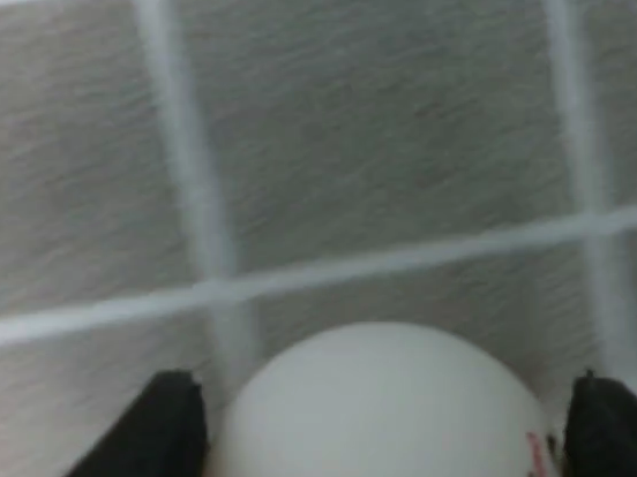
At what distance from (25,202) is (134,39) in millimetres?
22

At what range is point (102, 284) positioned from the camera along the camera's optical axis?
11.9 centimetres

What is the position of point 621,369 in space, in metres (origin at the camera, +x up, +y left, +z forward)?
(-0.016, -0.036, 0.123)

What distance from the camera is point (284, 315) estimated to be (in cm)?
12.1

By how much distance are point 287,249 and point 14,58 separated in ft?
0.119

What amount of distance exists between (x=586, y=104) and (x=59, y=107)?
2.31 inches

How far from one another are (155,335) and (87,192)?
1.8 cm

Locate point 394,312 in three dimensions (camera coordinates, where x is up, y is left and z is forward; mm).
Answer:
(-9, -9, 121)

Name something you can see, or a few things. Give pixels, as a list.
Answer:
- ball (376, 461)

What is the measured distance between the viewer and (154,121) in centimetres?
11.5

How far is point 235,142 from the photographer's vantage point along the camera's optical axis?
0.380ft

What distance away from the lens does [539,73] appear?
115 mm

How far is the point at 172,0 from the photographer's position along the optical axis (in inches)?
4.42

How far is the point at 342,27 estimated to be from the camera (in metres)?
0.113

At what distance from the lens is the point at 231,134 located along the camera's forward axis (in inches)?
4.55
